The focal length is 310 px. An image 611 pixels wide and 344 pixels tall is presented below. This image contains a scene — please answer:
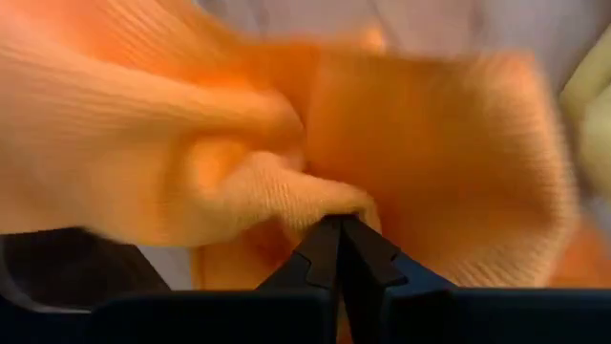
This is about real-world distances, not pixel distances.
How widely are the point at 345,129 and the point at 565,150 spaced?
0.154 metres

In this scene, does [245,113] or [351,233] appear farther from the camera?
[245,113]

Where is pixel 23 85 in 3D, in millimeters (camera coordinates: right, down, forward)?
(-84, -26, 90)

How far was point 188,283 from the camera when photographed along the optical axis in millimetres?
227

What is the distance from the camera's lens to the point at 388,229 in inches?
4.59

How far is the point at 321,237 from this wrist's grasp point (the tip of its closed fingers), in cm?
2.7

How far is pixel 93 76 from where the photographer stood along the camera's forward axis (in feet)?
0.310

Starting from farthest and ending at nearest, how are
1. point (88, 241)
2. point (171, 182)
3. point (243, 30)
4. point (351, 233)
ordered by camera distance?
point (88, 241) > point (243, 30) > point (171, 182) > point (351, 233)

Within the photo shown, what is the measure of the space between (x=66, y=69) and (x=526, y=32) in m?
0.214

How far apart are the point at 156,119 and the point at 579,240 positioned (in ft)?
0.805

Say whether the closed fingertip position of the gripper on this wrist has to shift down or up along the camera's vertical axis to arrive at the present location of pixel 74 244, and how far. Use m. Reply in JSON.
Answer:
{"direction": "down", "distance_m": 0.034}

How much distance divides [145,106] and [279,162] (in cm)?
4.7

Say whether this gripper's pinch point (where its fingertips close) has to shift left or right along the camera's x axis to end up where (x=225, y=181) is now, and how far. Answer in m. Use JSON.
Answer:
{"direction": "left", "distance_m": 0.041}

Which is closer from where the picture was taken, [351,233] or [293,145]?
[351,233]

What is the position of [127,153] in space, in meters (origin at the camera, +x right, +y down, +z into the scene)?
(-0.062, -0.007, 0.105)

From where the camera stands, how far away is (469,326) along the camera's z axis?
3.6cm

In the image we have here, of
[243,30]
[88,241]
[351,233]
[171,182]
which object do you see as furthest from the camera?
[88,241]

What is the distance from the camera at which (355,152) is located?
0.114 metres

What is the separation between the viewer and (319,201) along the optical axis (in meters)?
0.099

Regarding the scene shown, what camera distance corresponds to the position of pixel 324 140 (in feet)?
0.396

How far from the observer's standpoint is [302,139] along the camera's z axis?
129 mm

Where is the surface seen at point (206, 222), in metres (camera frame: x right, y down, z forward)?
(-0.037, 0.017, 0.110)

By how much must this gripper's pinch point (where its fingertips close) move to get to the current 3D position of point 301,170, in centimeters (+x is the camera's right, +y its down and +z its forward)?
(-1.5, -2.0, 1.7)

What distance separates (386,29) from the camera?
17.7 cm

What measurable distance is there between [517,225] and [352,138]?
60 millimetres

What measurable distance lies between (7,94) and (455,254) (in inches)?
5.78
